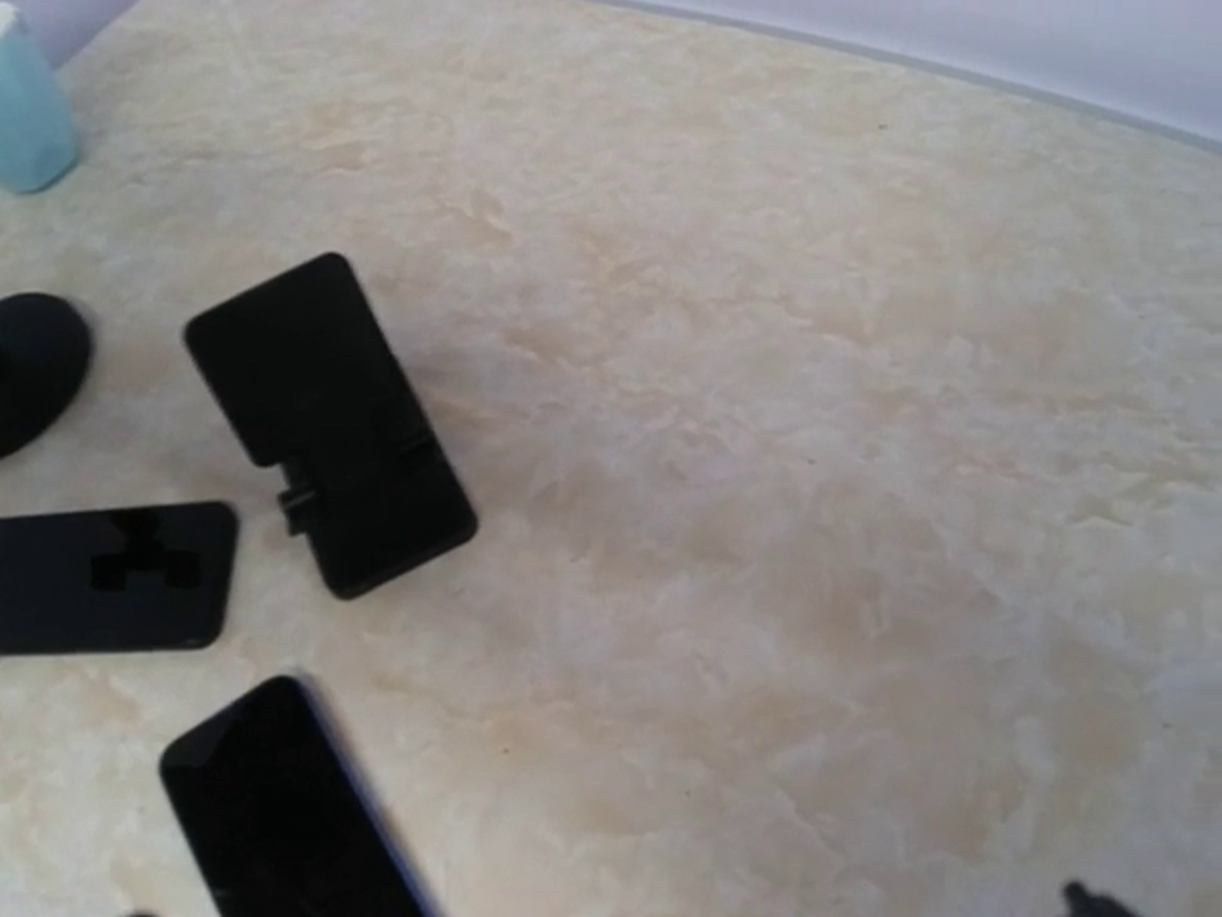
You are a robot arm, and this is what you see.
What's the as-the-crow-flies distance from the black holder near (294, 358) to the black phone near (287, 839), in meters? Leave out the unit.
0.182
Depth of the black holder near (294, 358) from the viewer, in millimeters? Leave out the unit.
357
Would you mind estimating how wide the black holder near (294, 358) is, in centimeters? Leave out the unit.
6.6
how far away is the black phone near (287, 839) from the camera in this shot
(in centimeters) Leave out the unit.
34.3
